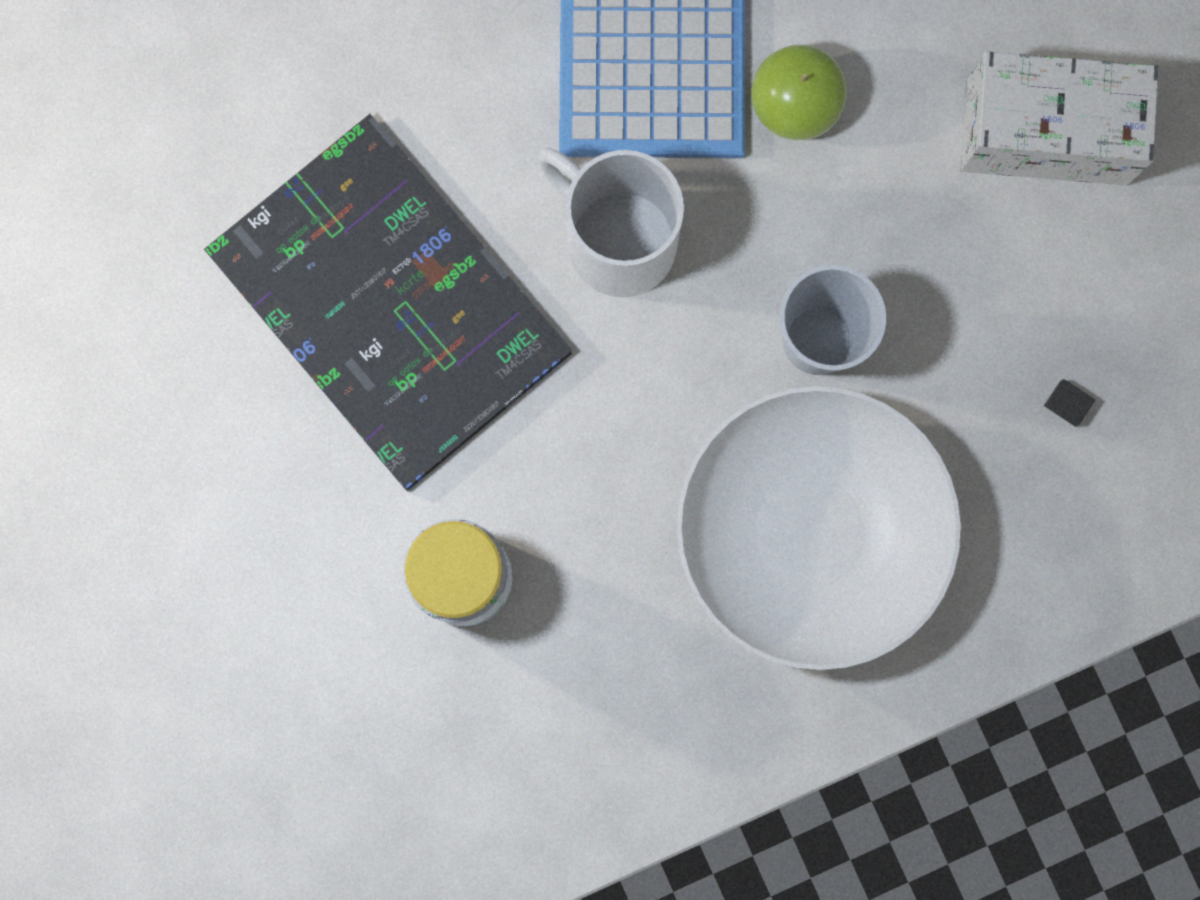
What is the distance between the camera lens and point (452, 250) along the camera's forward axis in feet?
4.650

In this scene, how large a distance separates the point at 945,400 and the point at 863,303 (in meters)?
0.107

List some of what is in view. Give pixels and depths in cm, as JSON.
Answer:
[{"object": "book", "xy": [388, 301], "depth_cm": 141.3}, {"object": "box", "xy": [1059, 118], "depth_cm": 137.3}]

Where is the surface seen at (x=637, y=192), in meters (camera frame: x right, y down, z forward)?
(0.026, -0.180, 1.425)

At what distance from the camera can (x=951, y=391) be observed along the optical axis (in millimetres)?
1425

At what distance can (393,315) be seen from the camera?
1.412m

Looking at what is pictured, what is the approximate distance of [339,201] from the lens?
1421 mm

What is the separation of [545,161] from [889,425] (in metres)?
0.292

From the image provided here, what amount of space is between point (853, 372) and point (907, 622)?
0.597ft

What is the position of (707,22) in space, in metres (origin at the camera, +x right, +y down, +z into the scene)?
(0.076, -0.301, 1.439)

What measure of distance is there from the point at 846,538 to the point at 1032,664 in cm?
15.4

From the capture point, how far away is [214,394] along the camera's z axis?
142.3 cm

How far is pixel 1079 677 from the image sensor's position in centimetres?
234.0

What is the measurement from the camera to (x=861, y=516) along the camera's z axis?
4.629ft

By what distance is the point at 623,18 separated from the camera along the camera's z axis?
1.439 m
